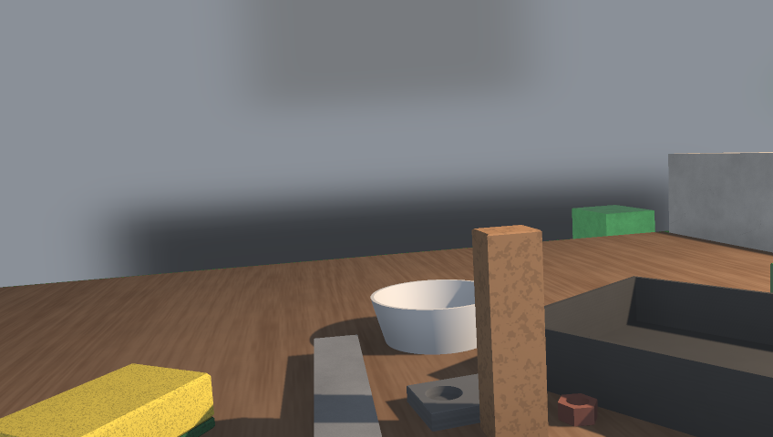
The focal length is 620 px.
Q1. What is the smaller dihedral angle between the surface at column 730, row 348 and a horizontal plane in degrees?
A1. ~0 deg.

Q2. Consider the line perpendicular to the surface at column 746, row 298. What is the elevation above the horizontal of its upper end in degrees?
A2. ~0 deg.

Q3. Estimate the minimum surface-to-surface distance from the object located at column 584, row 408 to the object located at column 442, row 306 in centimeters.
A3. ~12 cm.

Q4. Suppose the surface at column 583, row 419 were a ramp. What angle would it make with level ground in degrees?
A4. ~90 deg.

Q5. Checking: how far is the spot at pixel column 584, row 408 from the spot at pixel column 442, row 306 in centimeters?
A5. ~22 cm.

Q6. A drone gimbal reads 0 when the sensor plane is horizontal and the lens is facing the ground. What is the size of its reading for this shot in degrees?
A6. ~84 deg.

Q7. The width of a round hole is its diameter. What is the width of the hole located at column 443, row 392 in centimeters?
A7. ~2 cm.

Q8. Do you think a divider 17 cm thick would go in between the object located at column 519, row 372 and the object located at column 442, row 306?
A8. Nope.

